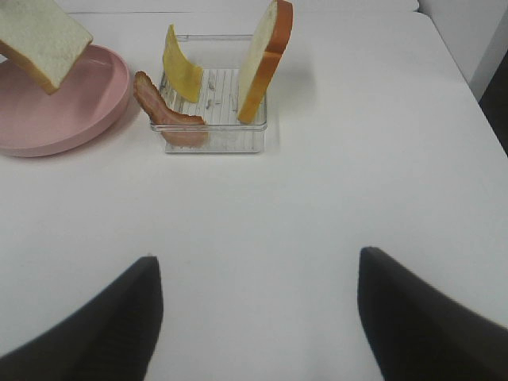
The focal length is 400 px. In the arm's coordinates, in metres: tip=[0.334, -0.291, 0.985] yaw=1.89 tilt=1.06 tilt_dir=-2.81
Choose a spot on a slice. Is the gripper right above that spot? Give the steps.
Slice: pixel (272, 33)
Spot straight below the gripper: below the image
Error right in the image ≈ 0.021 m
Error up in the image ≈ 0.313 m
Image right, in the arm's axes = (cos(yaw), sin(yaw)) = (cos(1.89), sin(1.89)) = (-0.314, 0.949)
Image up, in the arm's axes = (-sin(yaw), cos(yaw)) = (-0.949, -0.314)
Move = error right * image right + error up * image up = 0.021 * (-0.314, 0.949) + 0.313 * (-0.949, -0.314) = (-0.304, -0.078) m
Target = tip + move = (0.334, -0.291) + (-0.304, -0.078) = (0.030, -0.369) m
Length of the move = sqrt((-0.304)^2 + (-0.078)^2) = 0.314 m
Lined up (within 0.02 m)? 0.314 >= 0.02, so no
